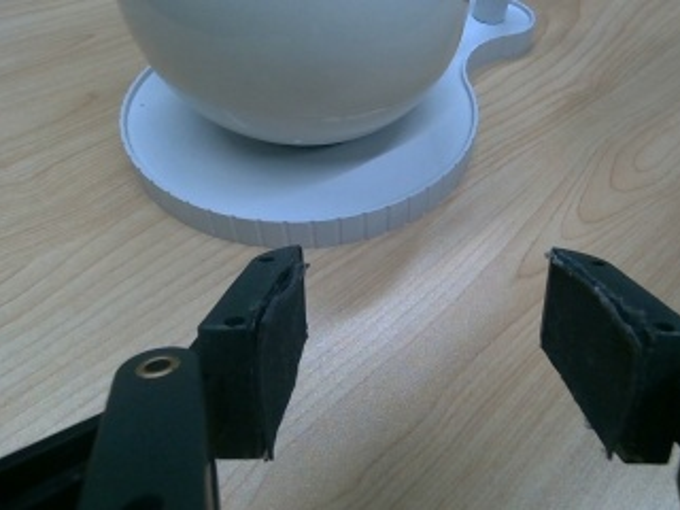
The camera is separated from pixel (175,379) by 6.7 cm.
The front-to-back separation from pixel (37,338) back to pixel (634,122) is 7.0 cm.
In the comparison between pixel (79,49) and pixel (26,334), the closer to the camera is pixel (26,334).
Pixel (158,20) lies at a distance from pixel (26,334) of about 11.4 cm.
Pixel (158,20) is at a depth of 15.3 cm.
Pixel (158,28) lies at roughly 15.5 cm from the camera.
